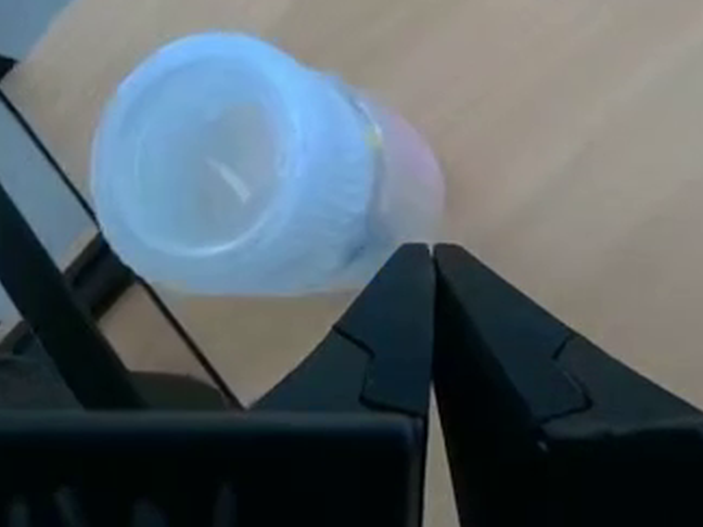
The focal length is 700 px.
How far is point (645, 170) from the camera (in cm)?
12.3
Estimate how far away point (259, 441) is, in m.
0.035
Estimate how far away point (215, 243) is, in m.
0.101
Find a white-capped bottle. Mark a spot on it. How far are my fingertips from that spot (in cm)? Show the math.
Where the fingertips would meet: at (431, 283), depth ≈ 11.0 cm
White-capped bottle: at (248, 170), depth ≈ 10.1 cm
Forward = object depth - fingertip depth = 10.1 - 11.0 = -0.9 cm
Right of the fingertips ≈ -2.7 cm
Down from the fingertips ≈ -1.8 cm
Total distance = √(forward² + right² + down²) = √((-0.9)² + (-2.7)² + (-1.8)²) = 3.4 cm
